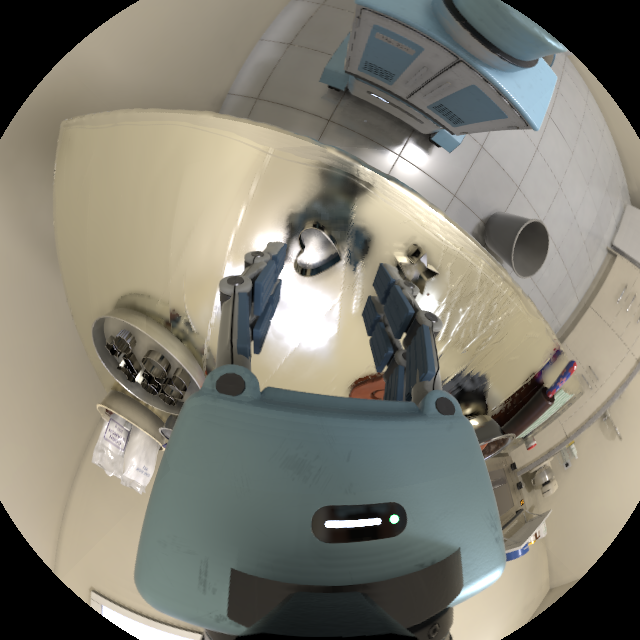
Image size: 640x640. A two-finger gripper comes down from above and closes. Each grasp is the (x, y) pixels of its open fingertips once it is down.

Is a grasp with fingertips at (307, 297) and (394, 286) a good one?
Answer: No

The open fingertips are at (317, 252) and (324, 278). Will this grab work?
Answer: Yes

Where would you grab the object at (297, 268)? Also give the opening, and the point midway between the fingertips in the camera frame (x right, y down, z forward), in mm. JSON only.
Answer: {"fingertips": [[283, 273], [356, 257]], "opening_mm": 66, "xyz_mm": [-1, -47, 187]}

